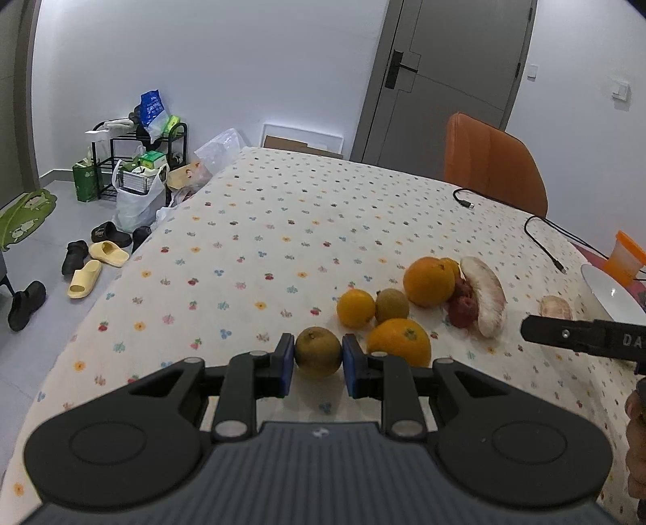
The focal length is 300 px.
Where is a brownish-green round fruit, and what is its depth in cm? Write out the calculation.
Position in the image: (318, 351)
Edge pixels: (318, 326), (318, 377)
Span in the image = 377 − 326 = 51 px
Real span ≈ 2.5 cm
Distance from the camera = focal length × real span / span in the image = 300 × 2.5 / 51 = 14.7 cm
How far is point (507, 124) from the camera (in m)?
1.409
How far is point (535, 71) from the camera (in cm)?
107.5
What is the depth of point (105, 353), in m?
0.136
